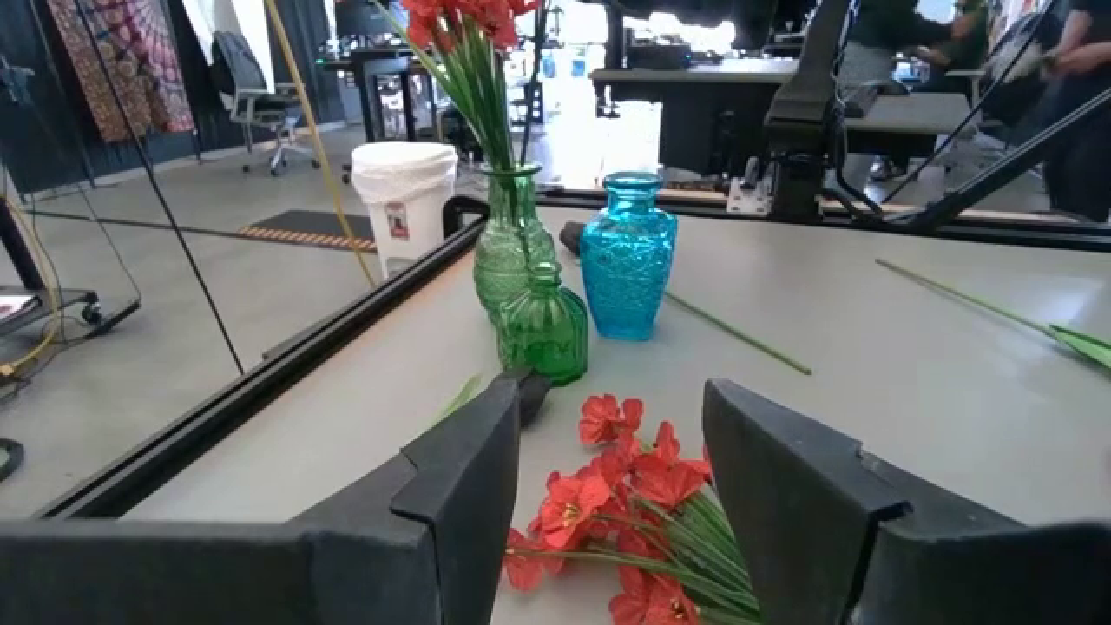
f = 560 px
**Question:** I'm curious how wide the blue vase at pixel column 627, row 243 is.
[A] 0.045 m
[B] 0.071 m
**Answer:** [B] 0.071 m

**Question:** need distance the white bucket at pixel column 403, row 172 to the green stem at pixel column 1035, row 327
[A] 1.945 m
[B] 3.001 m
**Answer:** [A] 1.945 m

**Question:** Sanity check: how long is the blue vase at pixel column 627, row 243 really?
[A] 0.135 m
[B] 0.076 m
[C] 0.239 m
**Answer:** [A] 0.135 m

